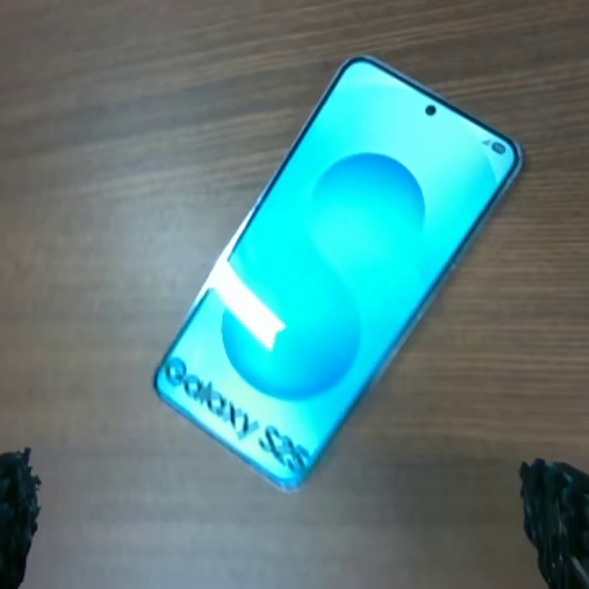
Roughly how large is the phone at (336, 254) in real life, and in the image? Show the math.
Actual size ≈ 14.8 cm
Endpoints: (213, 436), (442, 100)
Size in the image = √((442 − 213)² + (436 − 100)²) = 407 px
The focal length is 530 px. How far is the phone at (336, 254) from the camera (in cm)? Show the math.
Depth = focal length × actual size / size in the image = 530 × 14.8 / 407 = 19.3 cm
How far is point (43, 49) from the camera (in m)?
0.218
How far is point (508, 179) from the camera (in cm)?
17.9
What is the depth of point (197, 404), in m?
0.204
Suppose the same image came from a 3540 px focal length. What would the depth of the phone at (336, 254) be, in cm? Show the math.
Depth = focal length × actual size / size in the image = 3540 × 14.8 / 407 = 128.7 cm
